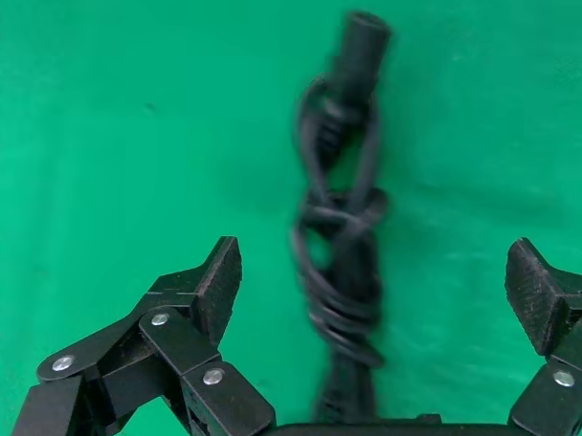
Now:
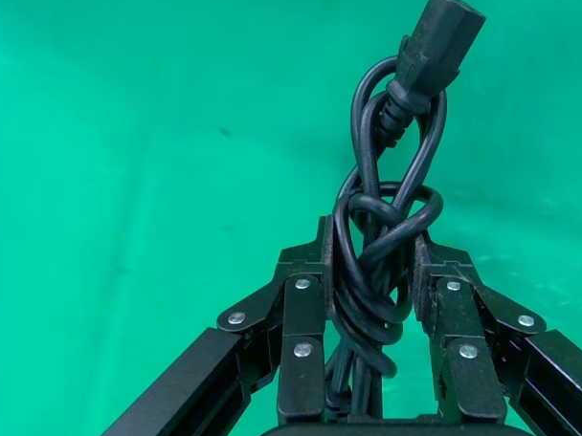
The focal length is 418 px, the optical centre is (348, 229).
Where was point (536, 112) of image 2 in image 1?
[520, 109]
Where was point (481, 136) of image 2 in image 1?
[455, 137]
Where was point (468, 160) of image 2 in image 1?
[441, 164]
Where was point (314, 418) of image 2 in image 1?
on the gripper
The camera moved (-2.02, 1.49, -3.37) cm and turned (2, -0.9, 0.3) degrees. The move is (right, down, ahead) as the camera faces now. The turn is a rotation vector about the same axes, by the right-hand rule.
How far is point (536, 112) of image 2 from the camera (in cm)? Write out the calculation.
Match in image 1: (520, 109)
Lens distortion: small
Without the rotation = (520, 109) rotated by (-2, 0.9, -0.3) degrees = (525, 123)
Disparity in x = 525 − 536 = -11 px
Pixels from centre = 525 − 348 = 177 px
Depth = (focal length × move right − pixels from centre × move ahead) / disparity = (418 × (-2.02) − 177 × (-3.37)) / (-11) = (-844.36 − (-596.49)) / (-11) = -247.87 / (-11) = 22.5 cm
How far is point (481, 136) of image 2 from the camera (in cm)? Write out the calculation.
Match in image 1: (455, 137)
Lens distortion: small
Without the rotation = (455, 137) rotated by (-2, 0.9, -0.3) degrees = (461, 151)
Disparity in x = 461 − 481 = -20 px
Pixels from centre = 461 − 348 = 113 px
Depth = (focal length × move right − pixels from centre × move ahead) / disparity = (418 × (-2.02) − 113 × (-3.37)) / (-20) = (-844.36 − (-380.81)) / (-20) = -463.55 / (-20) = 23.2 cm
